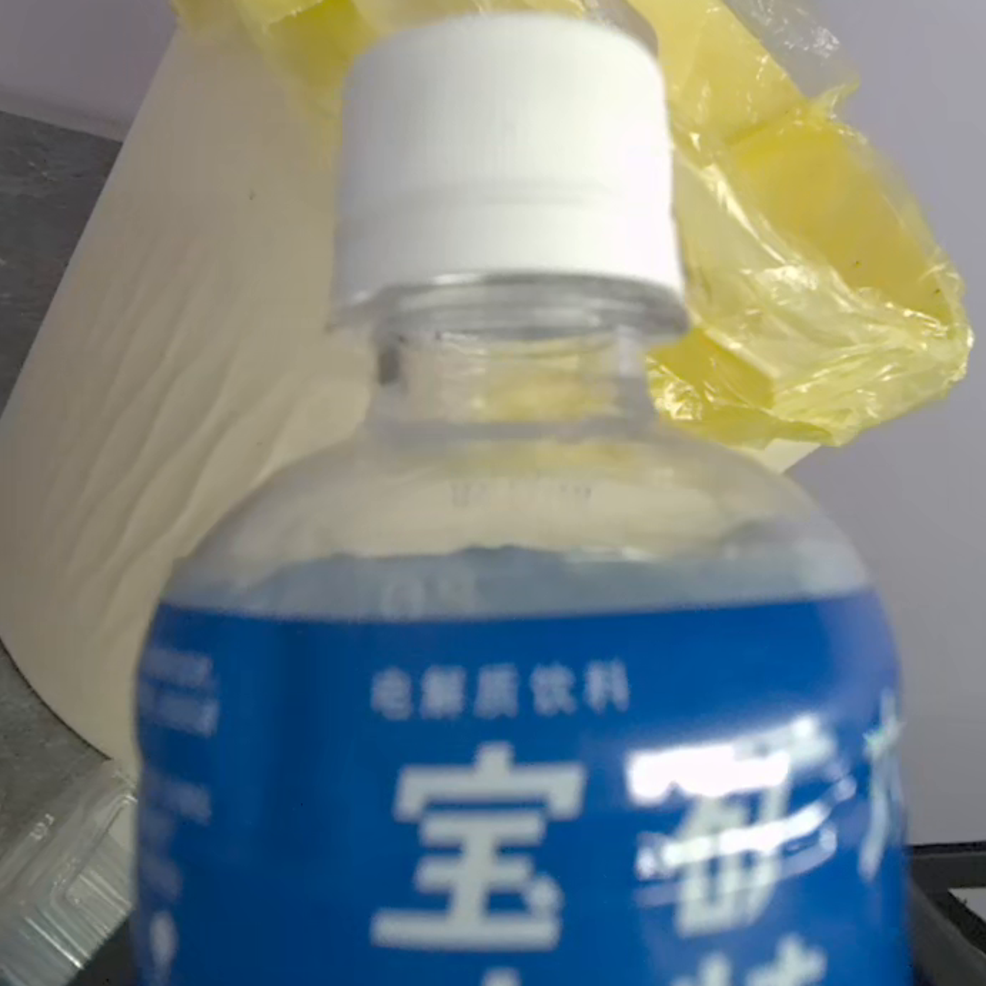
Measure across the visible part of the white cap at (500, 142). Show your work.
Real size ≈ 2.2 cm
Endpoints: (496, 14), (506, 274)
Size in the image = sqrt((506 - 496)^2 + (274 - 14)^2) = 260 px
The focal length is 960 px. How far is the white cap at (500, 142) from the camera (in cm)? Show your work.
Distance = focal length * real size / size in the image = 960 * 2.2 / 260 = 8.1 cm
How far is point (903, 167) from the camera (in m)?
0.739
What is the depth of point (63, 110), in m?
0.573
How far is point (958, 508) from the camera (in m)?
0.709
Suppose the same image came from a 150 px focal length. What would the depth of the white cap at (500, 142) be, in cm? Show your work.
Distance = focal length * real size / size in the image = 150 * 2.2 / 260 = 1.3 cm
